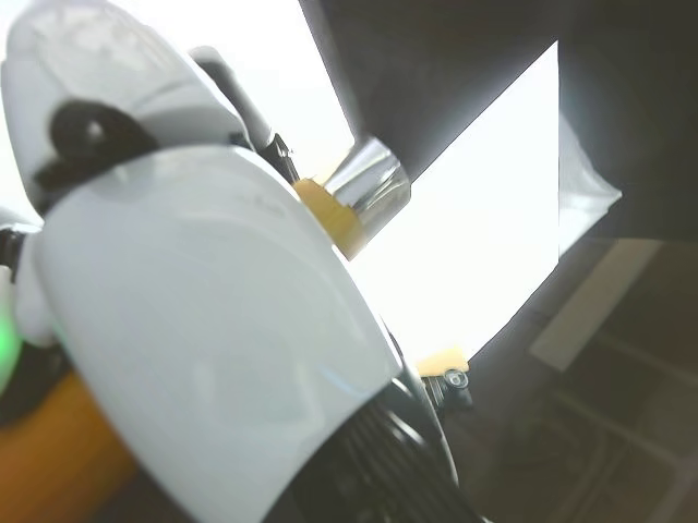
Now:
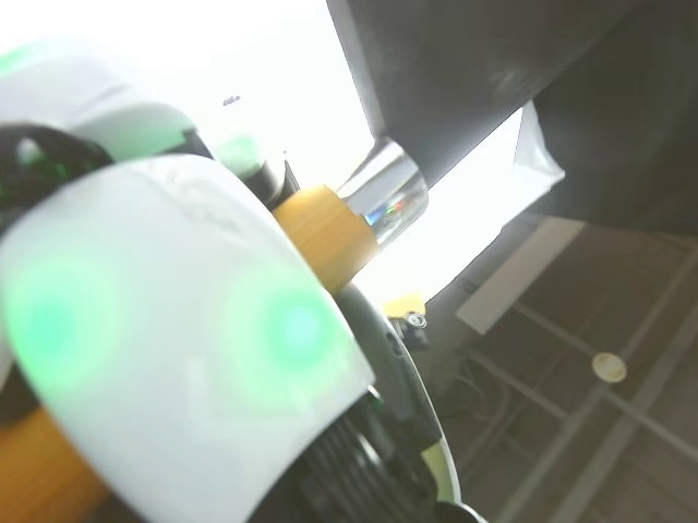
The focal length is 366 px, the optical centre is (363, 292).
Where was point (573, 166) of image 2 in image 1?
[630, 183]
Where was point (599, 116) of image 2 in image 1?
[651, 126]
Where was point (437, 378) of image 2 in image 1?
[518, 422]
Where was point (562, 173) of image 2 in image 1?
[618, 194]
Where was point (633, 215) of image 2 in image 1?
out of view
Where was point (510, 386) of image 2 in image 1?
[604, 427]
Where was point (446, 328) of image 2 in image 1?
[519, 367]
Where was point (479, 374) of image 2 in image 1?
[565, 415]
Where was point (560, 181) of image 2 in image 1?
[617, 201]
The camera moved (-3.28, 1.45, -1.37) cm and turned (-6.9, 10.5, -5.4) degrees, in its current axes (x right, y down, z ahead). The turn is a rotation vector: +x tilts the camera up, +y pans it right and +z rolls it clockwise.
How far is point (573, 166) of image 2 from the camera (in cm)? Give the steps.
In image 1: (630, 183)
Lens distortion: too large to triangulate
Depth by eye ≈ 68.8 cm
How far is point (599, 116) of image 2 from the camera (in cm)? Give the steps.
In image 1: (651, 126)
Lens distortion: too large to triangulate
Depth by eye ≈ 59.1 cm
